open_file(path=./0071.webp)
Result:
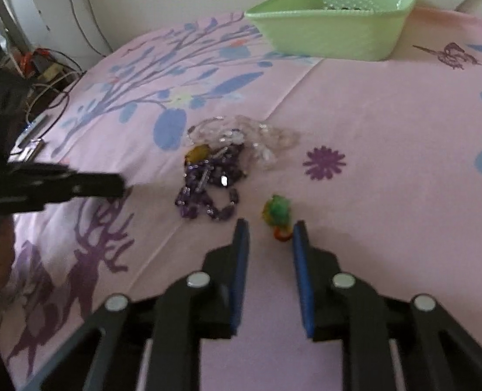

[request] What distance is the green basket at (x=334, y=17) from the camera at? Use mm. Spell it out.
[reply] one hundred seventy-nine millimetres
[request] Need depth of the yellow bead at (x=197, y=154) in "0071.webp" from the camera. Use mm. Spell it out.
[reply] one hundred eighty-four millimetres
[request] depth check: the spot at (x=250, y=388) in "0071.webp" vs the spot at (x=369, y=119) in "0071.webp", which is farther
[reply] the spot at (x=369, y=119) in "0071.webp"
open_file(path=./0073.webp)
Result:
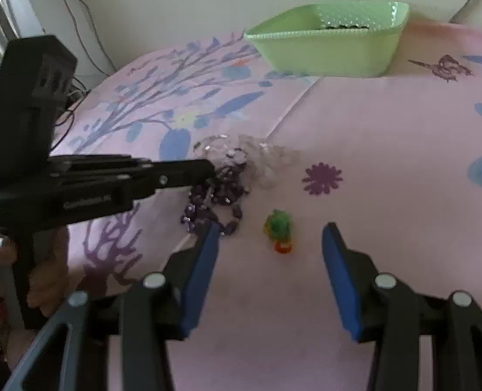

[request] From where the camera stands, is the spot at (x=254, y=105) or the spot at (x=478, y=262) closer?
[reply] the spot at (x=478, y=262)
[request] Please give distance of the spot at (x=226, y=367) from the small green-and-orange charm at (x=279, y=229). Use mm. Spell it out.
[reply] seventy-seven millimetres
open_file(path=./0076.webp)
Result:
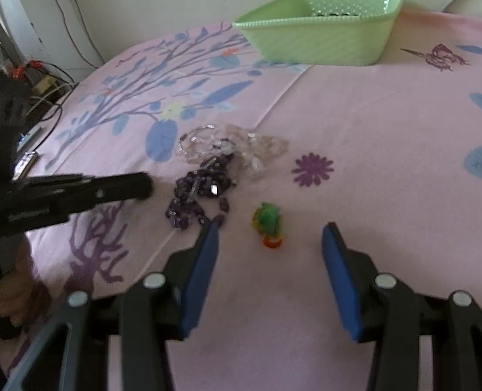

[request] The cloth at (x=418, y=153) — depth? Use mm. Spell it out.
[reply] one hundred thirty-four millimetres
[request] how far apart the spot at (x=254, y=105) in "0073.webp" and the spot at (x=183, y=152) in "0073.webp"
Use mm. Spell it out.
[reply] eighty-one millimetres
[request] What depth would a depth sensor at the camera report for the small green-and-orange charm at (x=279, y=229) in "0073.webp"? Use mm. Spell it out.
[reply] one hundred thirty-nine millimetres
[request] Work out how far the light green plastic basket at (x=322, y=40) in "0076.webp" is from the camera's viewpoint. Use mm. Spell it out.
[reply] two hundred four millimetres
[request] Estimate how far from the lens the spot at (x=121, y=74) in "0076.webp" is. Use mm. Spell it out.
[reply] four hundred fifty-nine millimetres
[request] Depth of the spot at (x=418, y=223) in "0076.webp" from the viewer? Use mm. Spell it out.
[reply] one hundred ten millimetres
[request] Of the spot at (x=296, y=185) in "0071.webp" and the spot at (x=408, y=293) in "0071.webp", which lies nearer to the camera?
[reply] the spot at (x=408, y=293) in "0071.webp"
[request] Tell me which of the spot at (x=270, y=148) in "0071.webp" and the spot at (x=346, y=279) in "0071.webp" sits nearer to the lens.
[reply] the spot at (x=346, y=279) in "0071.webp"
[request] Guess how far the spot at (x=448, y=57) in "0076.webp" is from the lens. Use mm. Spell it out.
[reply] one hundred eighty-two millimetres
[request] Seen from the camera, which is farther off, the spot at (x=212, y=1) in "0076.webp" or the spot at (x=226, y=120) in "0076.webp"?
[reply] the spot at (x=212, y=1) in "0076.webp"
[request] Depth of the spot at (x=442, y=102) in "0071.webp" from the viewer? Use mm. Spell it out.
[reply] one hundred forty-five millimetres
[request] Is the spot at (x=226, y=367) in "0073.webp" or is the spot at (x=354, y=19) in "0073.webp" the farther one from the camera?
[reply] the spot at (x=354, y=19) in "0073.webp"
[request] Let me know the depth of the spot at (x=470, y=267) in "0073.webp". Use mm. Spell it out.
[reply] ninety millimetres
